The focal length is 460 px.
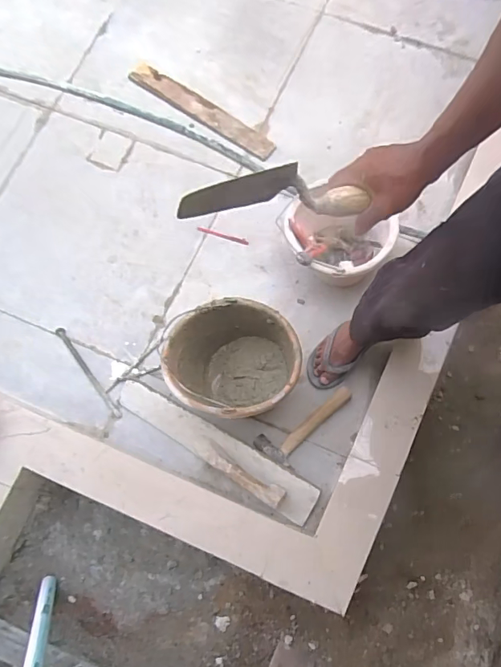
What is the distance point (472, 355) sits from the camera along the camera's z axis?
1.14m

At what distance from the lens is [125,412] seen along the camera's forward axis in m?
1.19

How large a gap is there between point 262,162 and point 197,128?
217 millimetres

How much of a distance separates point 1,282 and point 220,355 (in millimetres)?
636

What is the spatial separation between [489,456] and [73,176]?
135.2 centimetres

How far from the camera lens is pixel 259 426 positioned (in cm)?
109.4

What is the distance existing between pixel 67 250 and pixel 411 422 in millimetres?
1020

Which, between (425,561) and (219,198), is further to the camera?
(425,561)

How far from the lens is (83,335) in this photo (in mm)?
1303

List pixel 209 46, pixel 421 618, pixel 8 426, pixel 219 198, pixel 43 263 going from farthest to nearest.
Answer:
pixel 209 46 > pixel 43 263 > pixel 8 426 > pixel 421 618 > pixel 219 198

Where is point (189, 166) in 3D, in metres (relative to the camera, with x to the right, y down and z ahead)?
(-0.140, -0.427, 1.422)

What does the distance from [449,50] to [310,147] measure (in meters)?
0.50

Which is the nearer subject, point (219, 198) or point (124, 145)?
point (219, 198)

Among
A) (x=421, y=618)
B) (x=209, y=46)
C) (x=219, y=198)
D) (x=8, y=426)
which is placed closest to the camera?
(x=219, y=198)

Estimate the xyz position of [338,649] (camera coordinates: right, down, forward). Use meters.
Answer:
(0.208, 0.750, 0.942)

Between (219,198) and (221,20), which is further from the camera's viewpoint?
(221,20)

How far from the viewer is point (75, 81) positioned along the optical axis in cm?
158.4

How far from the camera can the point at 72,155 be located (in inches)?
59.88

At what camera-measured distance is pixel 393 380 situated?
3.287 ft

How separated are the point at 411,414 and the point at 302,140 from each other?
32.40 inches

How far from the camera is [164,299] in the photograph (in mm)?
1301

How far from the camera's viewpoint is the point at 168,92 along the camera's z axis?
1.51 meters

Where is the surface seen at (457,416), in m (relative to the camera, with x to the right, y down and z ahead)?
(0.530, 0.219, 1.068)
